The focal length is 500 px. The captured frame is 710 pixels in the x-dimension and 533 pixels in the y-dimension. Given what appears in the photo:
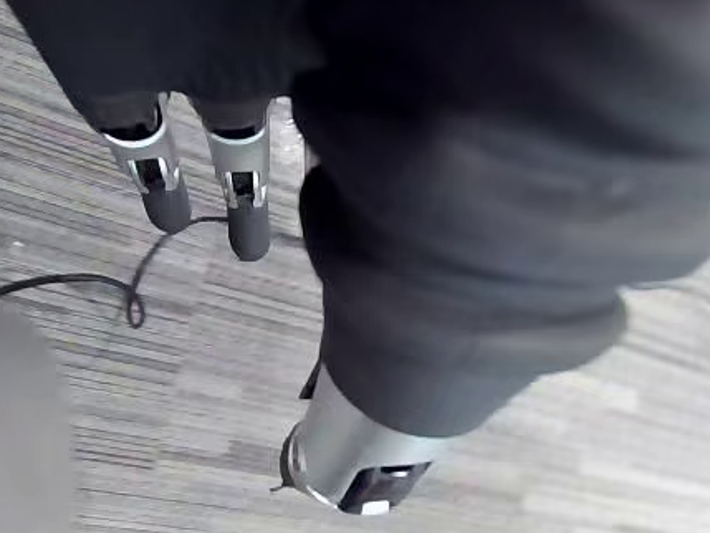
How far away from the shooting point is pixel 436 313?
0.079 m

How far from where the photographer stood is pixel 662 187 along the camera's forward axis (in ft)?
0.216

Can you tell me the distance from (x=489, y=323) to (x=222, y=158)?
0.106 metres

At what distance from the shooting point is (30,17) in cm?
7.8

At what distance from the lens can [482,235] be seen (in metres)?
0.068

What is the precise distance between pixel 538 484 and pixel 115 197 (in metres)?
0.777

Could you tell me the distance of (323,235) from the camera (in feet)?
0.269

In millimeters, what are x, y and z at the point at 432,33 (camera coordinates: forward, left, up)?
(58, -8, 24)

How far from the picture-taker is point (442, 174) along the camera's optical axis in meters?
0.063

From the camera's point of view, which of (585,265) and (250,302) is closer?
(585,265)

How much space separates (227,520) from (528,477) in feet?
1.618

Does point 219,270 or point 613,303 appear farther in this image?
point 219,270

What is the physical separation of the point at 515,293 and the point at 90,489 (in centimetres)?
64.3

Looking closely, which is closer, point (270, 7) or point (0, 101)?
point (270, 7)

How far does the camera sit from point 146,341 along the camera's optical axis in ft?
1.984

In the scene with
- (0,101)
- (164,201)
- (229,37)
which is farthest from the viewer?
(0,101)

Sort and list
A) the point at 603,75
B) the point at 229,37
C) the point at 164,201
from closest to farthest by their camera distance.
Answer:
the point at 603,75 → the point at 229,37 → the point at 164,201

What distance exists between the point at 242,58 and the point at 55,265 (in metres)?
0.604

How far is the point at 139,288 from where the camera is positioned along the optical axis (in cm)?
61.2

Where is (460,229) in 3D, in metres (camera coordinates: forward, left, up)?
(0.068, -0.014, 0.005)

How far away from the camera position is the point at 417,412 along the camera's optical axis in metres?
0.106

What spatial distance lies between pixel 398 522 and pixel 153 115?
0.728 metres

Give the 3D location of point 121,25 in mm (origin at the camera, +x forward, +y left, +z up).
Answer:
(78, 36, 36)
